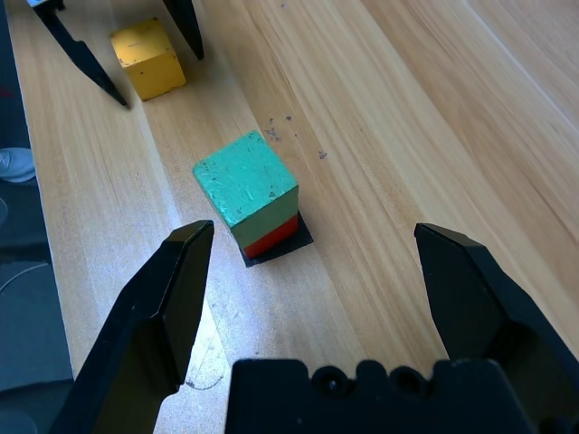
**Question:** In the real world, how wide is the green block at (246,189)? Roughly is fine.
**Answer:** 42 millimeters

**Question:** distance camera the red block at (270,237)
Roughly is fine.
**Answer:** 230 millimeters or so.

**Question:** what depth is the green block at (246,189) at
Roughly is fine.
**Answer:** Estimated at 182 millimeters.

